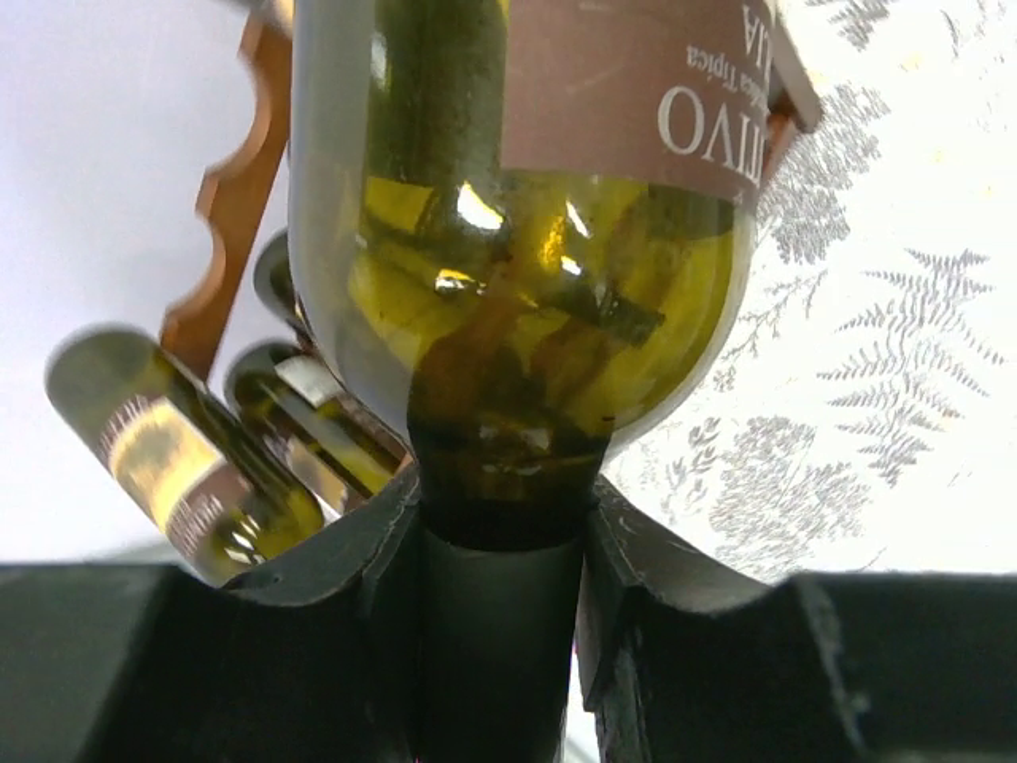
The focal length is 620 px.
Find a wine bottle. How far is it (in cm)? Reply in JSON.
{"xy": [525, 175], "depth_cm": 8.0}
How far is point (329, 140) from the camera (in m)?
0.087
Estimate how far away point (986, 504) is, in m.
0.380
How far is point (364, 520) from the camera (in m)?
0.098
